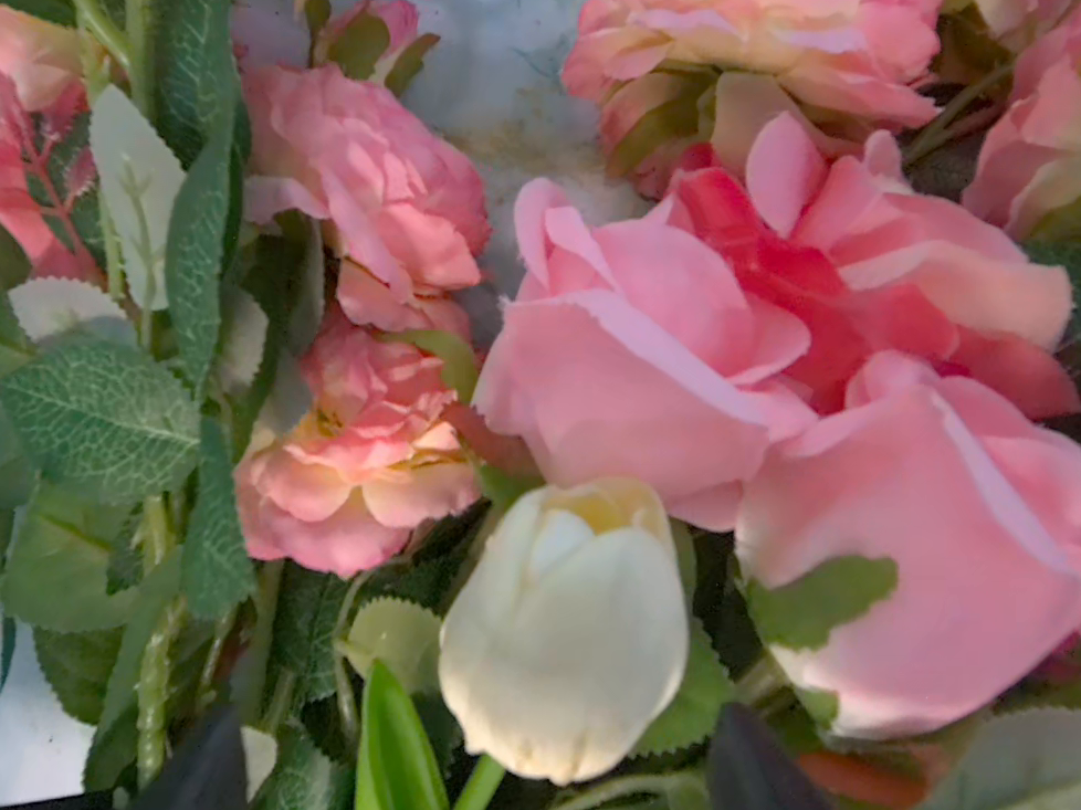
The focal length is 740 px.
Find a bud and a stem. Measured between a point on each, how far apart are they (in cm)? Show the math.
Bud: at (566, 622), depth ≈ 10.4 cm
Stem: at (478, 792), depth ≈ 13.1 cm
Offset in the image plane ≈ 4.0 cm
Depth offset = 13.1 - 10.4 = 2.7 cm
Distance = √(offset in the image plane² + depth offset²) = √(4.0² + 2.7²) = 4.8 cm
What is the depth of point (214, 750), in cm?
8.8
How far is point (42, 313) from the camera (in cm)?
15.6
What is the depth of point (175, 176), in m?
0.129
